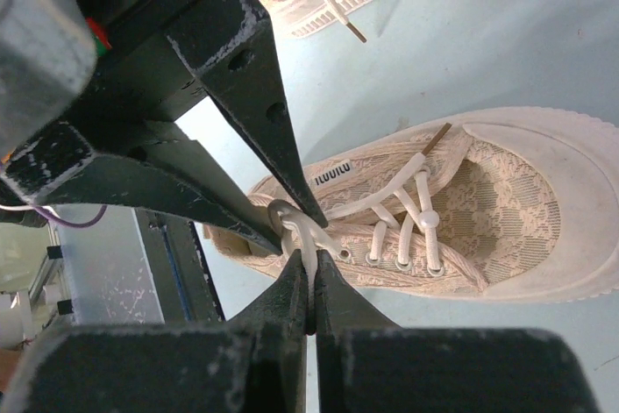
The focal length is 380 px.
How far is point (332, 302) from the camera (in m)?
0.091
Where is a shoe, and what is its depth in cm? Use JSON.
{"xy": [540, 225], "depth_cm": 15.4}
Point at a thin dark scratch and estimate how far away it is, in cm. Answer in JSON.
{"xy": [600, 366], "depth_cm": 18.1}
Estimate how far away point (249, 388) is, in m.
0.037
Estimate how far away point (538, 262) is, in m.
0.153
